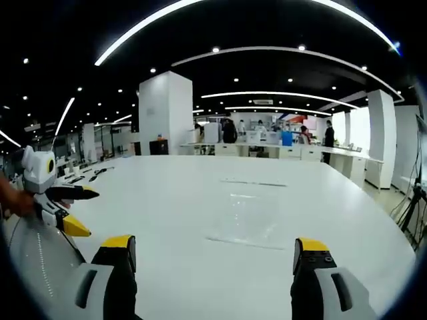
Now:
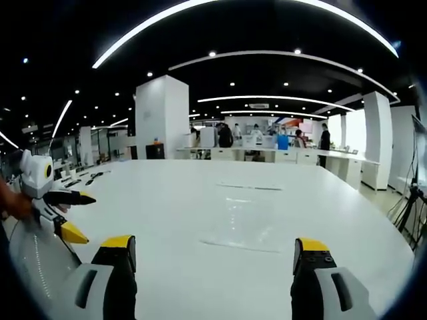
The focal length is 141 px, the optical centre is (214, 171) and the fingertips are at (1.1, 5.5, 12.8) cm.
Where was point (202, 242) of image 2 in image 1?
[205, 238]
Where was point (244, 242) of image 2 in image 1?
[248, 238]
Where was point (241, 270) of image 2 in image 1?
[244, 267]
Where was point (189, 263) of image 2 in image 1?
[192, 259]
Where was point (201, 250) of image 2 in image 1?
[204, 246]
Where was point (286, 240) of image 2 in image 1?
[289, 237]
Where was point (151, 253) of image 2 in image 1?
[153, 250]
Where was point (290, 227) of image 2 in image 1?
[294, 223]
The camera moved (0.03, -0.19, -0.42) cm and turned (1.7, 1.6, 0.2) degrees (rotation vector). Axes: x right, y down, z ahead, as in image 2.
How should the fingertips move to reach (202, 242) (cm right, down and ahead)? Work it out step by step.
Same point in image 1: (205, 238)
Lens distortion: small
With the camera's turn undone = (205, 238) rotated by (-1.7, -1.6, -0.2) degrees = (201, 243)
Shift in x = 201 - 202 = -1 px, too small to triangulate
Depth by eye: about 28.0 cm
Right of the camera: about -2.6 cm
Down from the camera: about 15.4 cm
From the fingertips = (right, down, depth) - fingertips = (-2.6, 15.4, 28.0) - (1.1, 5.5, 12.8) = (-3.7, 9.9, 15.2) cm
Between the fingers? no
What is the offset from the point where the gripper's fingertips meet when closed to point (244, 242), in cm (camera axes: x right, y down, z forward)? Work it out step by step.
Same point in image 1: (248, 238)
Lens distortion: too large to triangulate
Depth by eye: about 27.4 cm
Right of the camera: about 6.5 cm
Down from the camera: about 15.3 cm
From the fingertips = (right, down, depth) - fingertips = (6.5, 15.3, 27.4) - (1.1, 5.5, 12.8) = (5.4, 9.8, 14.6) cm
Between the fingers? no
